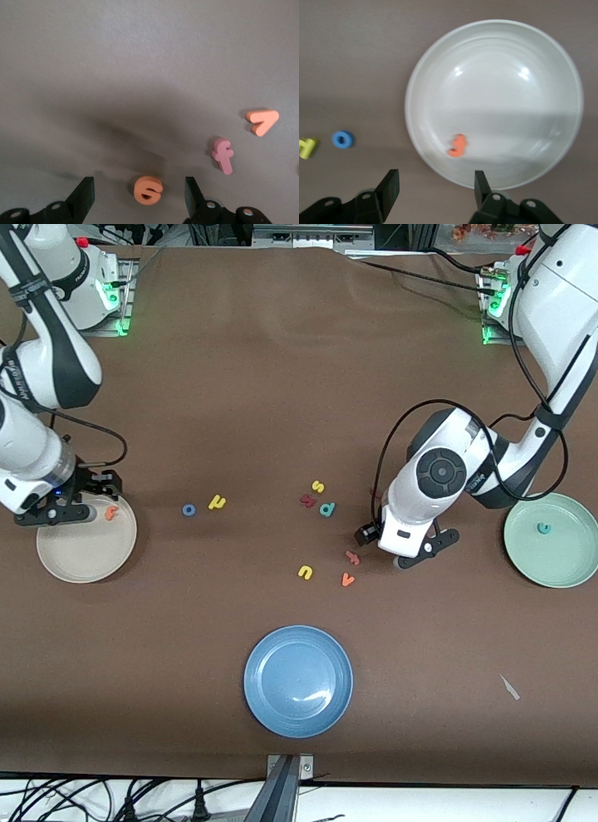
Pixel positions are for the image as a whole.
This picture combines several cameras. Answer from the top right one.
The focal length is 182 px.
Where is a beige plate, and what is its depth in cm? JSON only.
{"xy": [510, 93], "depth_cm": 21.9}
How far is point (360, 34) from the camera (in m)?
0.224
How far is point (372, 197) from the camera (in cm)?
11.2
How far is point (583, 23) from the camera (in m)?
0.206
